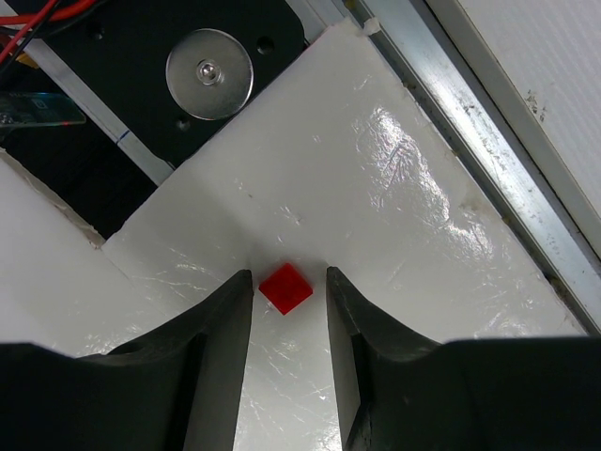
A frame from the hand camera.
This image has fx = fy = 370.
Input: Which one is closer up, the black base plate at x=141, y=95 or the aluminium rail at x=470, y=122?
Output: the black base plate
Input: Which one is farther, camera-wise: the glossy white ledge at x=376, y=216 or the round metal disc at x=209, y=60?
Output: the glossy white ledge
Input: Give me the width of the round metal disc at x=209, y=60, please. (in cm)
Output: about 3.0cm
